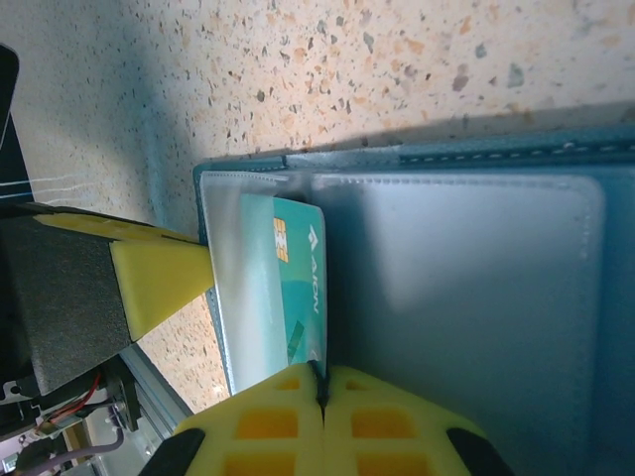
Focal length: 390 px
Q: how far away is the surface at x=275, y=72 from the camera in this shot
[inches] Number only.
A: 4.2
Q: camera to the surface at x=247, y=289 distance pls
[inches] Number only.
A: 4.9
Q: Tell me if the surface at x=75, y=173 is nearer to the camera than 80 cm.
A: yes
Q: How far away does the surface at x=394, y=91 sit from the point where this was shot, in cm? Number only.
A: 8.2
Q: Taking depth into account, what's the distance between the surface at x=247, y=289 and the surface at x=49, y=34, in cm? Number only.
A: 27.4
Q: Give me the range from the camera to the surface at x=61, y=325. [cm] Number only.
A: 12.4
